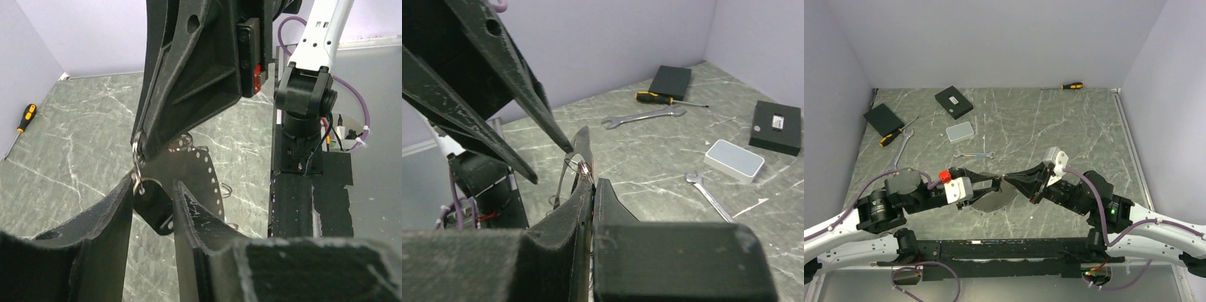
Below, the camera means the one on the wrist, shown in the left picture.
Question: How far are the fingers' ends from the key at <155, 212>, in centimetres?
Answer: Around 3.7 centimetres, I'd say.

